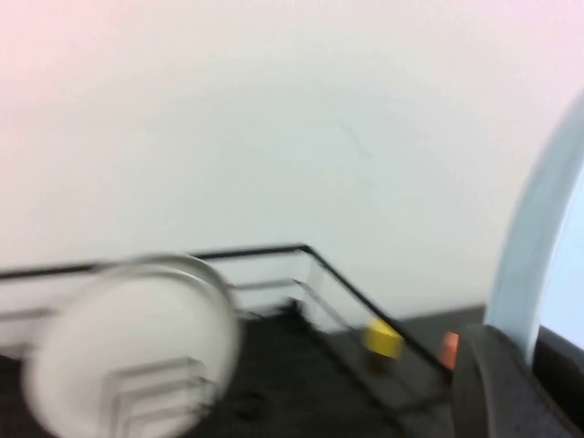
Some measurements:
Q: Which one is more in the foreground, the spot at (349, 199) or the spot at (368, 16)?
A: the spot at (368, 16)
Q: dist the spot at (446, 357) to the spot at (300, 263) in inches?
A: 10 inches
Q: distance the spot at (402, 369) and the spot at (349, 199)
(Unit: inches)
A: 10 inches
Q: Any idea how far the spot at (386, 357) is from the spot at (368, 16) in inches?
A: 18 inches
